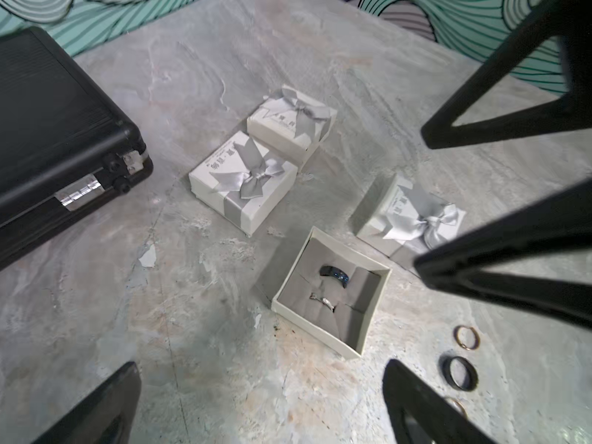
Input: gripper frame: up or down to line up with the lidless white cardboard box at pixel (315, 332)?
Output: down
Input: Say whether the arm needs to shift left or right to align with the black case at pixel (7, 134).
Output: left
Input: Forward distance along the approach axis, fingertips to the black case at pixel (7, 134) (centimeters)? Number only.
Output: 15.3
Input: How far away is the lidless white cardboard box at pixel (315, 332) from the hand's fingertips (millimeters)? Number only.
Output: 109
